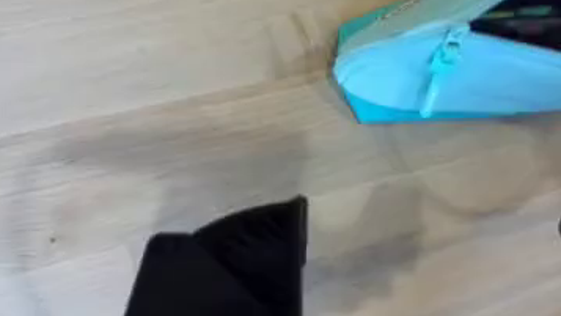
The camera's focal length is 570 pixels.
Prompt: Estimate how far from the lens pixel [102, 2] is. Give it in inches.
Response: 16.1 in

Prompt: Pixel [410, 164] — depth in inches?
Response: 17.4 in

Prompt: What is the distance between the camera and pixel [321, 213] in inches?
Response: 16.9 in

